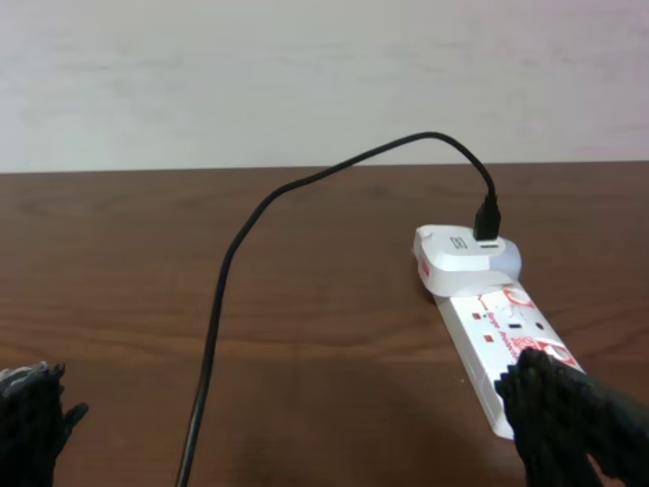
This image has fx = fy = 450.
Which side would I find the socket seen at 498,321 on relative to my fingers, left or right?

right

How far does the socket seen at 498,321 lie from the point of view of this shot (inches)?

12.1 inches

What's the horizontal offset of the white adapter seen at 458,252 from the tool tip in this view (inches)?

5.3 inches to the right

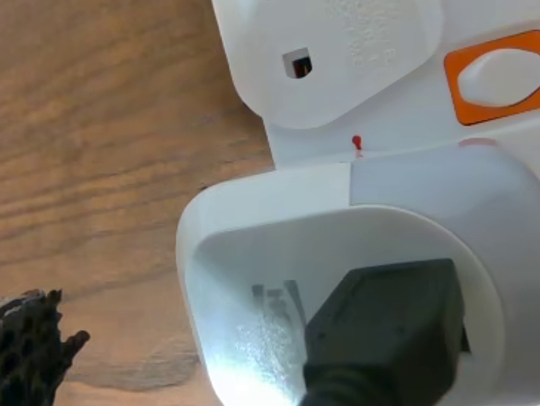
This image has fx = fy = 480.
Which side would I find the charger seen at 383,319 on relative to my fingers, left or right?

right

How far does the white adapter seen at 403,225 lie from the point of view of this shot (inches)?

2.8 inches

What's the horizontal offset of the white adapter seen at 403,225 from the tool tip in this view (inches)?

0.7 inches to the right

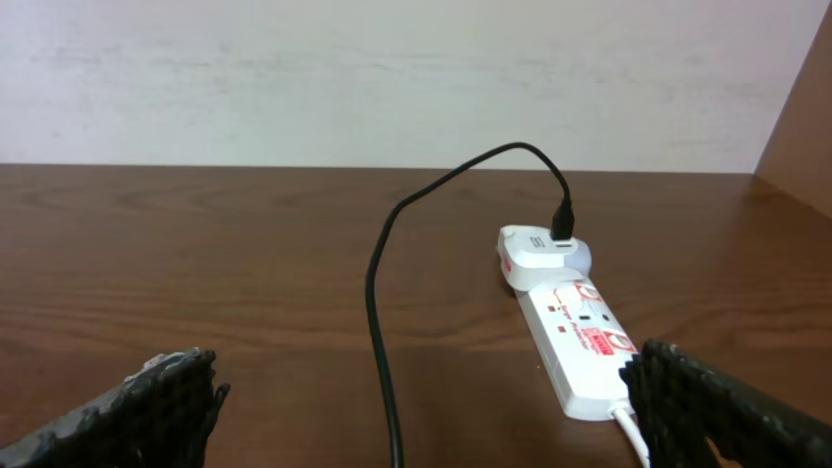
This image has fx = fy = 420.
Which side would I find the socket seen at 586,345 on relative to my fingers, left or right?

right

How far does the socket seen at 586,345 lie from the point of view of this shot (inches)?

11.7 inches

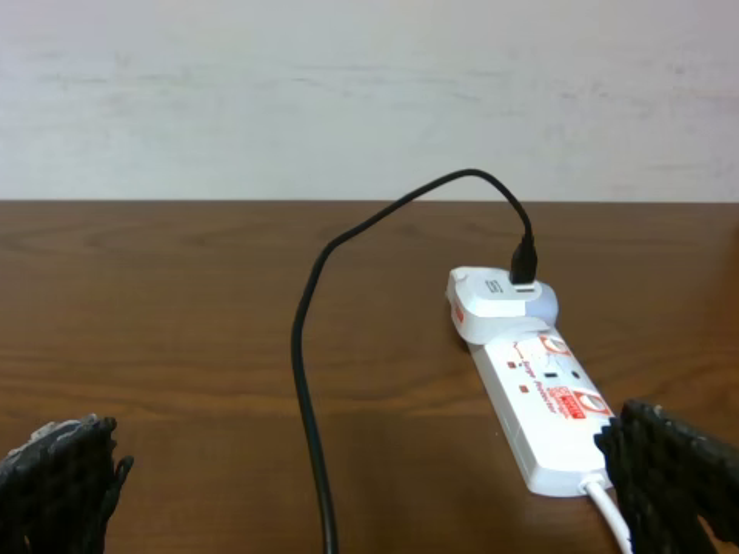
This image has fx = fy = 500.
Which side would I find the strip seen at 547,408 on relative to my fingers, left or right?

right

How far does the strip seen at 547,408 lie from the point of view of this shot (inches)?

11.7 inches

